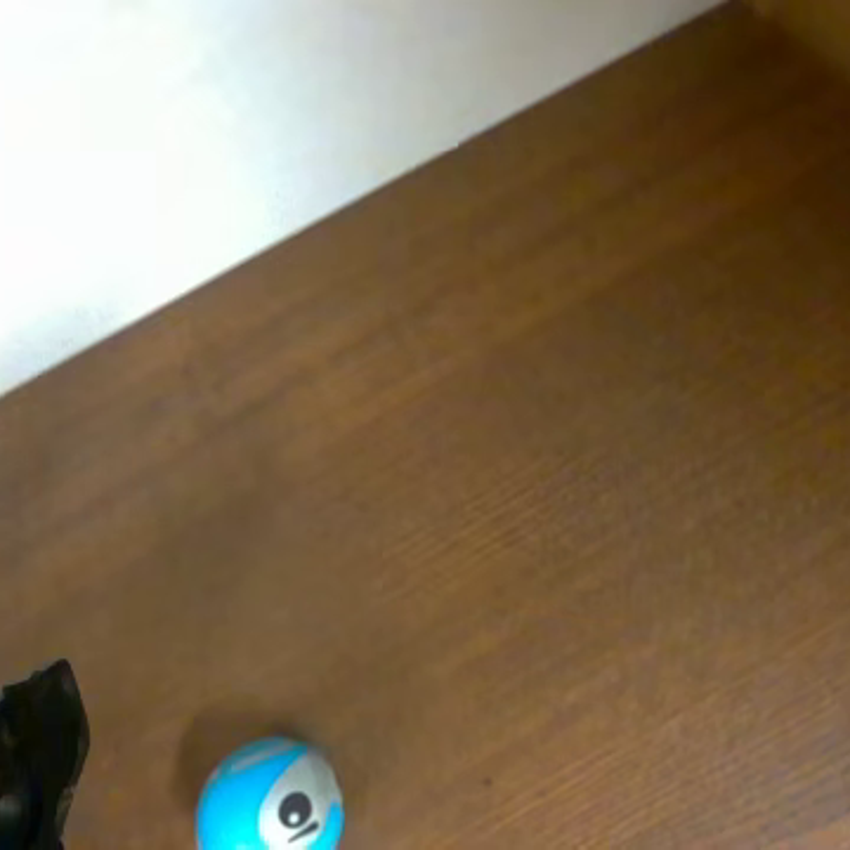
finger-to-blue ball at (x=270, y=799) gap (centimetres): 24
